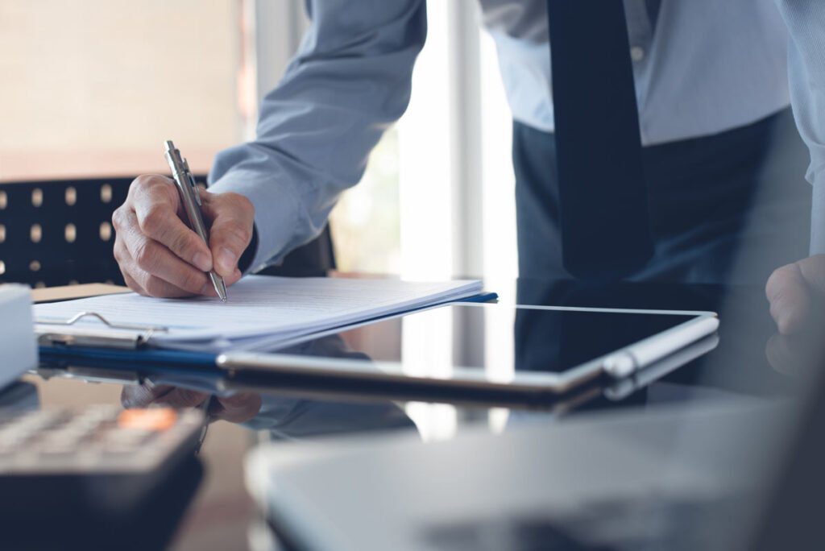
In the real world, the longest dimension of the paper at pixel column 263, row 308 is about 0.316 m.
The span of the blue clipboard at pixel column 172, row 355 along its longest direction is 0.287 m.
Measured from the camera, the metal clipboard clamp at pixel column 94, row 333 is 0.800 m away.
